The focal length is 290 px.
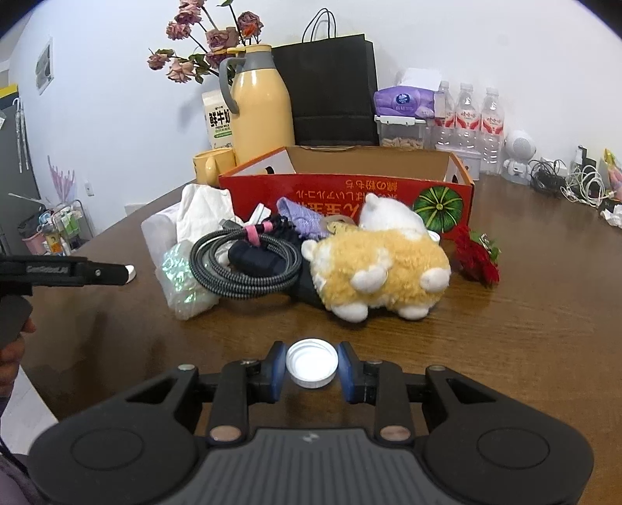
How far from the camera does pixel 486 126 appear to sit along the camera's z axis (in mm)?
518

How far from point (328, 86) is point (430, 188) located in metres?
0.452

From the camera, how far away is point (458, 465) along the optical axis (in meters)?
0.043

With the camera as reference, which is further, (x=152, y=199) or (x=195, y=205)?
(x=152, y=199)

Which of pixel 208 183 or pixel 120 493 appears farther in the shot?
pixel 208 183

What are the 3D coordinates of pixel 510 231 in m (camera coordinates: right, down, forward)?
(0.277, -0.068, 0.332)

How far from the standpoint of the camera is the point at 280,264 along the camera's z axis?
0.251 m

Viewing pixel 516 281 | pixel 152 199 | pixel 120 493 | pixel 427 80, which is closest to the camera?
pixel 120 493

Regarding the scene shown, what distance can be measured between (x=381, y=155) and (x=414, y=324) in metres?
0.388

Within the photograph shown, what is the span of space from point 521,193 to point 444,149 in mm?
195

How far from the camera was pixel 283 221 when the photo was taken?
0.267m

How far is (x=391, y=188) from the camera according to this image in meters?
0.305

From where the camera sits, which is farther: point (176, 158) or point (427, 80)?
point (176, 158)

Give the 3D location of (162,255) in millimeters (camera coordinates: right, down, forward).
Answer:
(-169, -29, 296)

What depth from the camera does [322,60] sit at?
0.527m

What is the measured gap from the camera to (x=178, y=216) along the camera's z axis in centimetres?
28.4

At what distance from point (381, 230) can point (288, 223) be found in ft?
0.311

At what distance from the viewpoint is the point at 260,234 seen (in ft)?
0.860

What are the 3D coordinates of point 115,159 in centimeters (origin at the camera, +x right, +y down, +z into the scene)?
(-95.7, -59.1, 107.9)

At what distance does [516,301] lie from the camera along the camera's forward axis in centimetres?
21.9

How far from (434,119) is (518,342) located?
19.99 inches

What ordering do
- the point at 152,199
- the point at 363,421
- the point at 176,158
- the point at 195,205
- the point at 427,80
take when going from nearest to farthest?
the point at 363,421, the point at 195,205, the point at 427,80, the point at 176,158, the point at 152,199

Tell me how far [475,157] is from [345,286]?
21.34 inches
